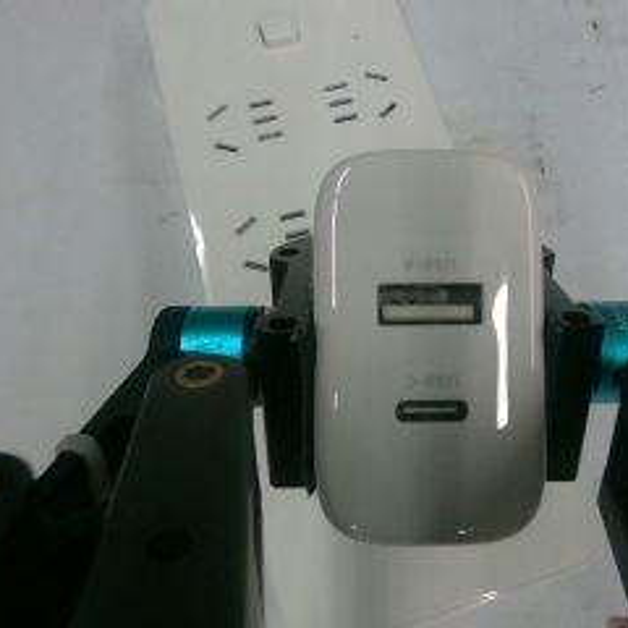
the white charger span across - 4 centimetres.
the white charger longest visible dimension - 6 centimetres.
